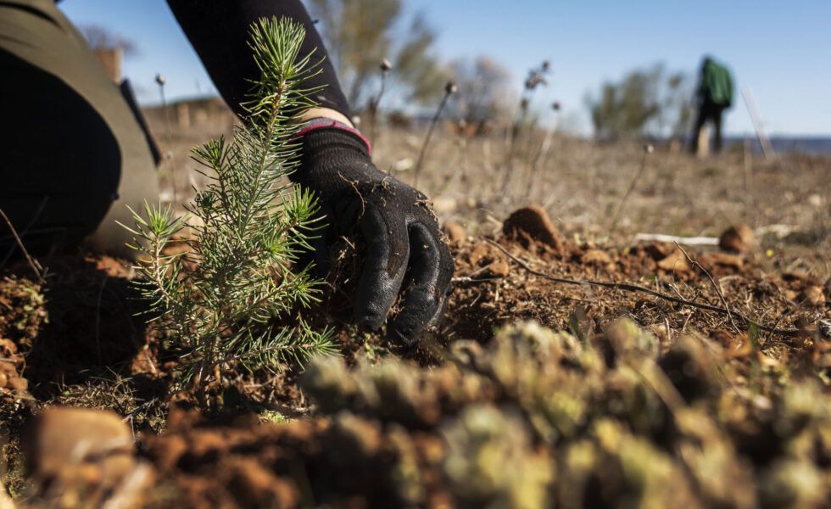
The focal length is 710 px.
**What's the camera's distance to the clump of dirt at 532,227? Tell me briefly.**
Depth: 82 cm.

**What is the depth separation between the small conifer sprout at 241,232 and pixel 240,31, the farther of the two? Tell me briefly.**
About 14 cm further away.

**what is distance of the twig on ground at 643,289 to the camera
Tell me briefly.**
Roughly 59 cm from the viewpoint.

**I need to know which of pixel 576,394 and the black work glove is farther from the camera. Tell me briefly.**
The black work glove, by depth.

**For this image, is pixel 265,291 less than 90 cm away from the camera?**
yep

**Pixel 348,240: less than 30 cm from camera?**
nope

